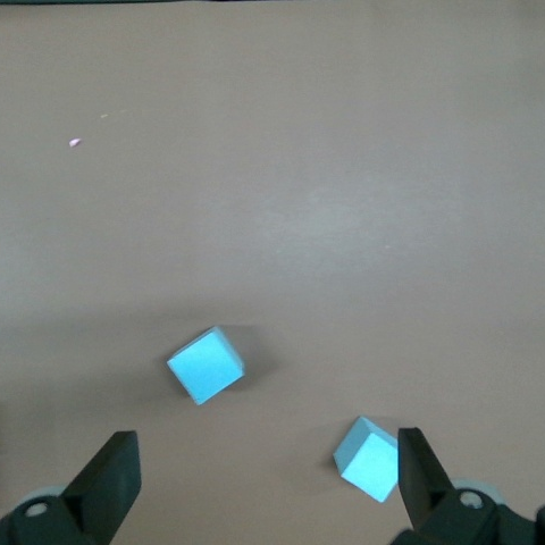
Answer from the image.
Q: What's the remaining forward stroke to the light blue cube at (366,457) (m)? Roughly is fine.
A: Something like 0.31m.
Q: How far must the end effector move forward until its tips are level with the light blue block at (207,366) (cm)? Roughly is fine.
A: Approx. 30cm.
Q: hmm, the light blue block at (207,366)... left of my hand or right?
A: Left, no doubt.
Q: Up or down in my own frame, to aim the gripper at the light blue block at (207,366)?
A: Move the gripper down.
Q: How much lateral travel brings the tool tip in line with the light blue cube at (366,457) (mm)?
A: 90mm to the right or so.
